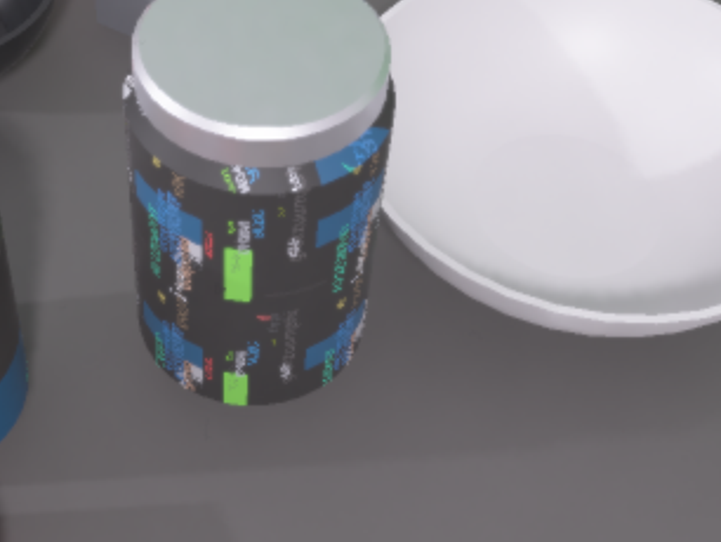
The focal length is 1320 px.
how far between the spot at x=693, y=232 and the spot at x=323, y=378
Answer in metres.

0.157 m.

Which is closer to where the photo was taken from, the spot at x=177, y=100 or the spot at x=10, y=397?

The spot at x=177, y=100.

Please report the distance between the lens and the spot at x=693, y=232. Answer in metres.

0.501 m.

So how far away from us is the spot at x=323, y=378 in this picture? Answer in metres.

0.440 m.

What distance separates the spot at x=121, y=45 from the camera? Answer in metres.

0.545 m.

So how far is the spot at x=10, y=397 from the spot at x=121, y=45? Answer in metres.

0.189 m.

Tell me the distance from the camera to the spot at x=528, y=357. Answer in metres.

0.466 m.

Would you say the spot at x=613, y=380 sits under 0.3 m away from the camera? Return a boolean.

False

